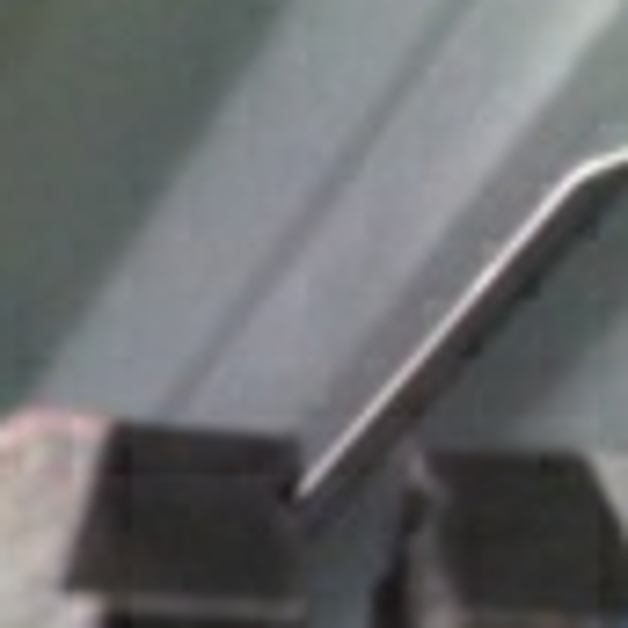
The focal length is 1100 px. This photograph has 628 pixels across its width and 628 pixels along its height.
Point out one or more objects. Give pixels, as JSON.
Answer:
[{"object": "microwave oven tray", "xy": [478, 317]}]

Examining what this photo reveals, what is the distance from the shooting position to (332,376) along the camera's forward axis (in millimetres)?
138

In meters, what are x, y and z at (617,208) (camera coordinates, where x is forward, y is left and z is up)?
(0.178, -0.048, 0.017)

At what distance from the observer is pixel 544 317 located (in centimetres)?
18.4

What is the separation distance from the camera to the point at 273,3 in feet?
0.53

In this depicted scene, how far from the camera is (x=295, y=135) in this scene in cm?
15.3

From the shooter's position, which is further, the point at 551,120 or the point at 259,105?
the point at 259,105

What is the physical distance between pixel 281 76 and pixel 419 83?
0.03 m

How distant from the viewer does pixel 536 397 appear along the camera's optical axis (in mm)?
182

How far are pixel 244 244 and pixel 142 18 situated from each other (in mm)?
52

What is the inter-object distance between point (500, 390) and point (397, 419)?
2.1 centimetres

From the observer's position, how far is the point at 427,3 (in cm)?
13.9

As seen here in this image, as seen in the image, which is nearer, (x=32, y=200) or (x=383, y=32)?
(x=383, y=32)

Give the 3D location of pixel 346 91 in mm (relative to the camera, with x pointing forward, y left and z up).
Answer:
(147, -4, 29)

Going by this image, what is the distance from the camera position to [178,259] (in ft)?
0.55

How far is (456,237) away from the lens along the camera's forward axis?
0.13 metres

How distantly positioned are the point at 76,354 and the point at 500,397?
0.07m

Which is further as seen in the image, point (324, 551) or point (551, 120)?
point (324, 551)
